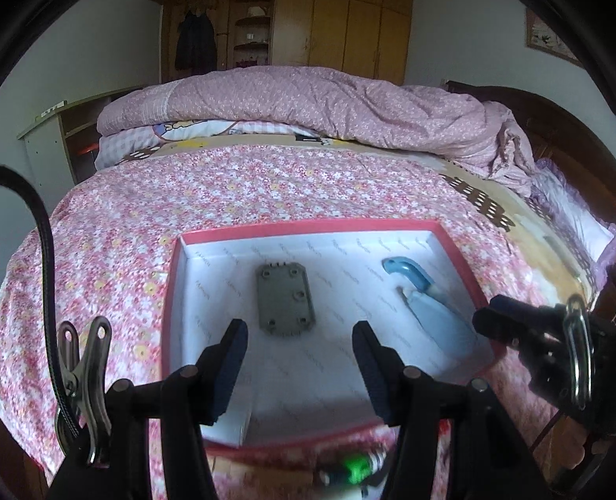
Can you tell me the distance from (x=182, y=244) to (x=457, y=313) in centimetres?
24.6

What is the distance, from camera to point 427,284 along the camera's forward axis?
0.21 metres

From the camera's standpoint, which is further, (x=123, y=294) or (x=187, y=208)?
(x=187, y=208)

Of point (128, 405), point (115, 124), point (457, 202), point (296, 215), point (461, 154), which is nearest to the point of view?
point (128, 405)

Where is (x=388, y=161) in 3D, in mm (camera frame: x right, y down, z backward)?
(199, -219, -539)

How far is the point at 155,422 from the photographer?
0.370 feet

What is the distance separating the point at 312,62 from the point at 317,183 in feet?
8.68

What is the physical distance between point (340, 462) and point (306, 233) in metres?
0.20

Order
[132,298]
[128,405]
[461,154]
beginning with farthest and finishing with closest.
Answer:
[461,154] > [132,298] > [128,405]

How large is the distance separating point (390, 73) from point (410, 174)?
278.8cm

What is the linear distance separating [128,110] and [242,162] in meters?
0.52

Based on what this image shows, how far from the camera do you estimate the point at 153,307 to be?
0.17 m

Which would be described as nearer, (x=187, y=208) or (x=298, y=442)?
(x=298, y=442)

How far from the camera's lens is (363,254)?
0.804 feet

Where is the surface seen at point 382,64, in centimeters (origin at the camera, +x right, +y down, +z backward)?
(91.5, -225.0, -216.6)

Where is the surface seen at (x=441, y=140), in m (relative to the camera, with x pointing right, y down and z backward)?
(0.389, -0.324, -0.569)

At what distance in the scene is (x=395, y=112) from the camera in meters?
0.60

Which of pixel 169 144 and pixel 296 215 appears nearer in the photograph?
pixel 296 215

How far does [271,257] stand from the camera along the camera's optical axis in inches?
8.88

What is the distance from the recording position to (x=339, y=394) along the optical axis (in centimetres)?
15.2

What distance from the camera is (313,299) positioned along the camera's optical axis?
0.20 m

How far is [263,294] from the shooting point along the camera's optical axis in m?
0.19

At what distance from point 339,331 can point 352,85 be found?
772 millimetres
